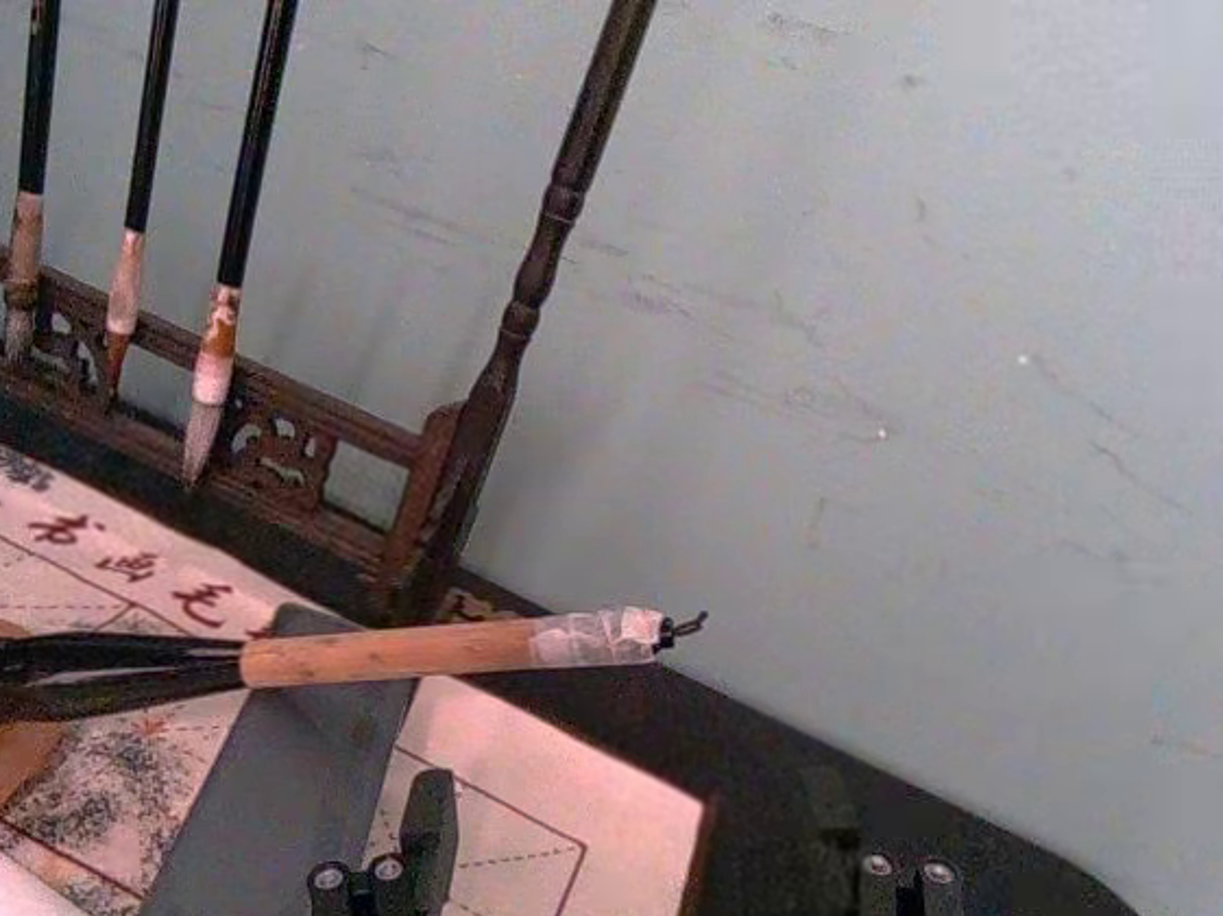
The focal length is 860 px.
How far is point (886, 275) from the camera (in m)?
0.360
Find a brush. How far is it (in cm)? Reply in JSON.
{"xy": [216, 343], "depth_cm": 30.3}
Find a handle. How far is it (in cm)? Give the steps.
Position in the image: (604, 637)
Edge pixels: (240, 661), (662, 634)
Apparent size = √((662 − 240)² + (661 − 634)²) = 423 px
Real size ≈ 11.3 cm
Depth = focal length × real size / apparent size = 860 × 11.3 / 423 = 23.0 cm
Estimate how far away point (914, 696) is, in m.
0.424
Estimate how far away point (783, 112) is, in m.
0.348
